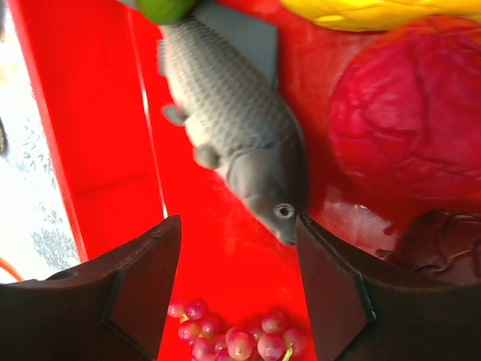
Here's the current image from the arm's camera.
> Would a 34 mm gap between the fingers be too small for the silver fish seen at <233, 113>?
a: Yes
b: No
a
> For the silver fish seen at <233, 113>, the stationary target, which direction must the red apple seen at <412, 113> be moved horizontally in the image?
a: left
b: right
a
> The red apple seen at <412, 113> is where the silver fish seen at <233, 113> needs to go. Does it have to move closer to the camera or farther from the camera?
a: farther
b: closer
b
